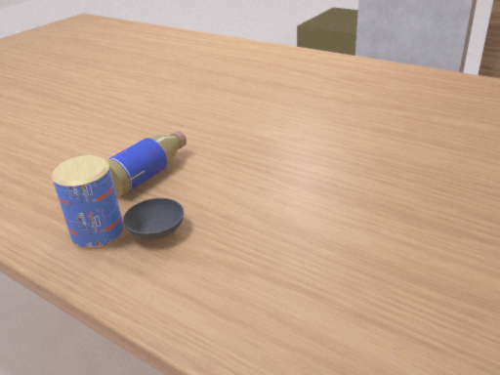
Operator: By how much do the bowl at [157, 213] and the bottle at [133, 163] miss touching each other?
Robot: around 5.4 centimetres
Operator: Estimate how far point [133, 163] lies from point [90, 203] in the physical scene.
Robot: around 14.5 centimetres
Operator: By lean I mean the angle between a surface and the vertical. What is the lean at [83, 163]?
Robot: around 90°
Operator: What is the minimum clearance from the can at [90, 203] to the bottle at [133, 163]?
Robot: around 4.2 centimetres
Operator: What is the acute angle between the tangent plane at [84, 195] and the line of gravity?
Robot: around 0°
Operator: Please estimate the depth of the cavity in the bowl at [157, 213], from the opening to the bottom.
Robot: around 2.3 centimetres
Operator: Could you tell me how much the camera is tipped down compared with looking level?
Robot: around 33°
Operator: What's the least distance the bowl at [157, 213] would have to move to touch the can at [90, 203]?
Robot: around 0.6 centimetres
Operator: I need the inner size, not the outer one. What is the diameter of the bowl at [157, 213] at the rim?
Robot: around 8.0 centimetres
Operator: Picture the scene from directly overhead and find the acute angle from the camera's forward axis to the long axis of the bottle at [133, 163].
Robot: around 38°
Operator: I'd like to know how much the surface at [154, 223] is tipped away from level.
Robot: around 1°
